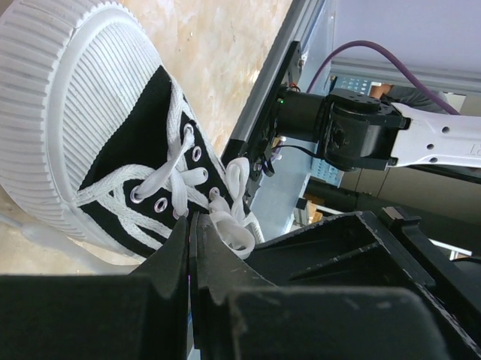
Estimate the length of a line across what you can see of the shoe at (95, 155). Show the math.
Physical span ≈ 8.9 cm
Edge pixels: (26, 210), (180, 89)
Apparent span = √((180 − 26)² + (210 − 89)²) = 196 px
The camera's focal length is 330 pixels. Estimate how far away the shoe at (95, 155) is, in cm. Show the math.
Distance = focal length × physical span ÷ apparent span = 330 × 8.9 ÷ 196 = 15.0 cm
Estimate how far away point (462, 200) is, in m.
3.641
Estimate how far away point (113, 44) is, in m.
0.121
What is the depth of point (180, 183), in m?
0.170
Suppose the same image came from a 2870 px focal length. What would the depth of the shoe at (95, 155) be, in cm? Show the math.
Distance = focal length × physical span ÷ apparent span = 2870 × 8.9 ÷ 196 = 130.3 cm
